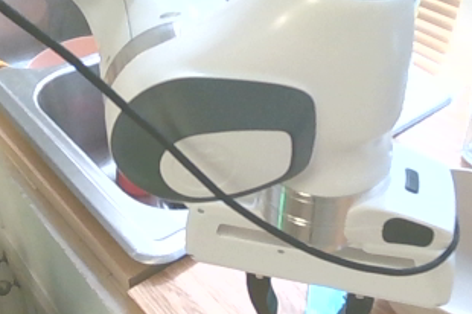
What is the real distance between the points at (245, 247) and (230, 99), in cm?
18.7
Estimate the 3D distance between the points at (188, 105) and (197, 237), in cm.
19.0
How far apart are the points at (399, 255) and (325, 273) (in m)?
0.057
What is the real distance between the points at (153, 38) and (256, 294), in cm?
26.3
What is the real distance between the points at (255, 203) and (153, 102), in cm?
15.5
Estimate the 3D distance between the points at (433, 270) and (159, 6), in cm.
25.3
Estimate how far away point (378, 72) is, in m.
0.306
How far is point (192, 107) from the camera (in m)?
0.293
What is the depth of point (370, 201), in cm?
36.6
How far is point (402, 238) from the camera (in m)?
0.375
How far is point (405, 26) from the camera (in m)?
0.302
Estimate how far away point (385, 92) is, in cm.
31.5
